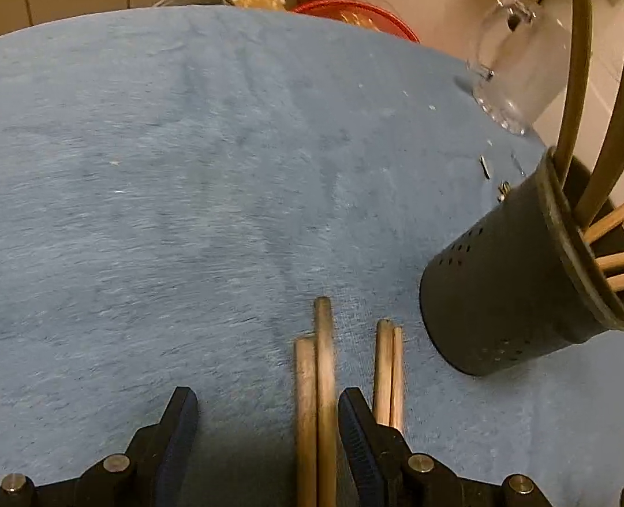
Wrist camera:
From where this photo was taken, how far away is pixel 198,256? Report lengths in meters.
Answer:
Approx. 0.152 meters.
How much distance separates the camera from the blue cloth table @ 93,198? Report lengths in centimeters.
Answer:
Approx. 14.9 centimeters.
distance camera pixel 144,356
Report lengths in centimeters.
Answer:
Approx. 12.4 centimeters.
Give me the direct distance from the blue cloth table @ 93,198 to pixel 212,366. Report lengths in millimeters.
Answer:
Approx. 102 millimeters.
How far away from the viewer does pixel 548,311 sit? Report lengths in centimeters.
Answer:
Approx. 11.1 centimeters.
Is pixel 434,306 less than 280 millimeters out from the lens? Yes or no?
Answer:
Yes.
